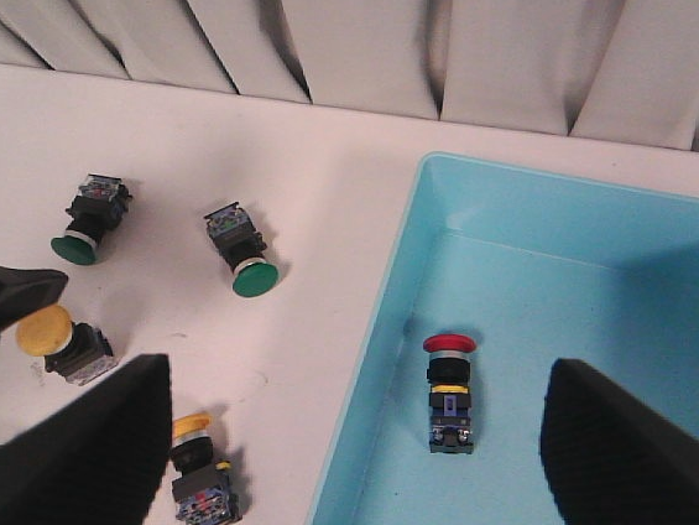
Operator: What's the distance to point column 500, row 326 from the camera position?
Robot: 47.3 centimeters
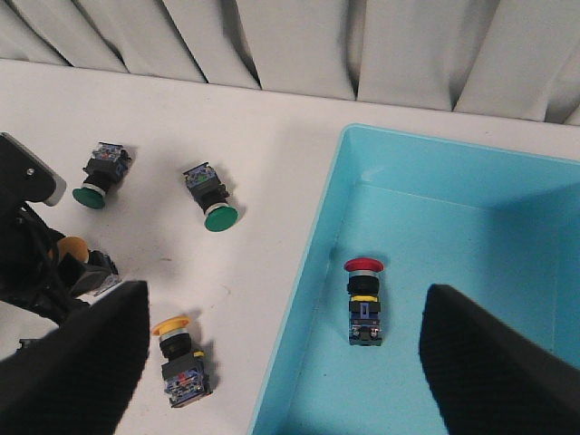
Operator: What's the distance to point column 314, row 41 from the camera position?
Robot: 47.4 centimeters
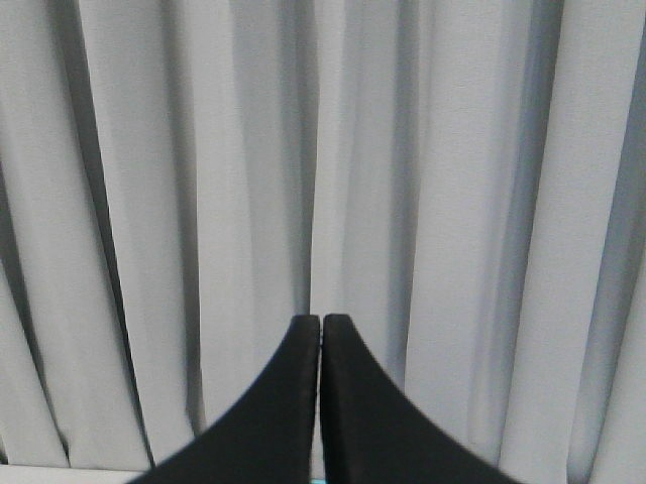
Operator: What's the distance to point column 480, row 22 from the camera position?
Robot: 43.9 centimeters
